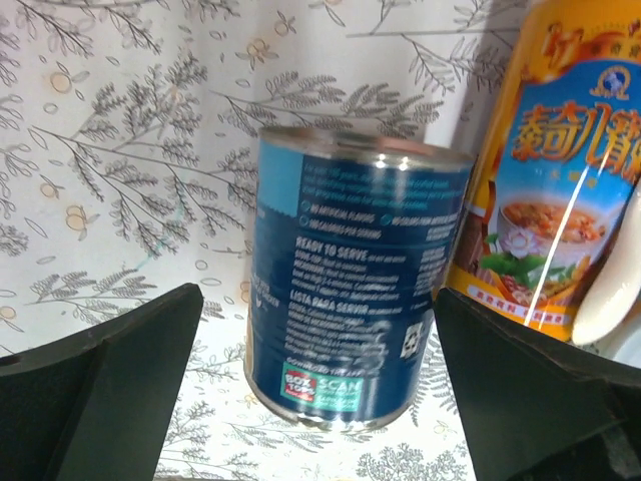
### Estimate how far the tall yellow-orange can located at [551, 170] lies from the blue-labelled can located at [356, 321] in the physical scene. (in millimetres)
Somewhere around 94 millimetres.

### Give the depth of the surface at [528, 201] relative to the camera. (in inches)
Roughly 6.1 inches.

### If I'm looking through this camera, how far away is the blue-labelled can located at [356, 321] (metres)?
Somewhere near 0.138 metres.

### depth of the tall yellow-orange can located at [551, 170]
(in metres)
I'd estimate 0.147 metres.

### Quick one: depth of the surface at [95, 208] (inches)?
The depth is 8.1 inches.

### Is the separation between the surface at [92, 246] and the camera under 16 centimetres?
no

